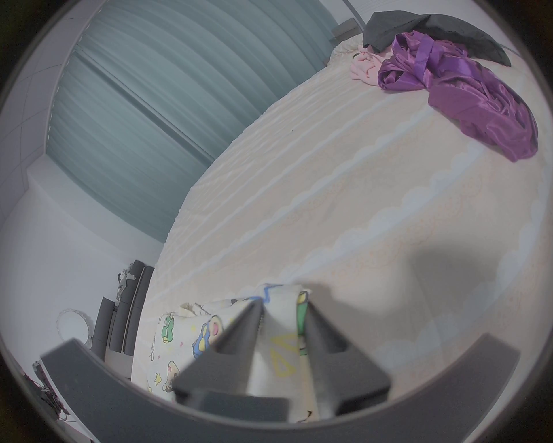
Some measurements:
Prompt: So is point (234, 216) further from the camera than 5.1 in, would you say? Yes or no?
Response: yes

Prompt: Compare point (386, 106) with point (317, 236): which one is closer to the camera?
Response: Point (317, 236), by the look of it.

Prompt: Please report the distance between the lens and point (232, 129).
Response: The camera is 45.8 in from point (232, 129).

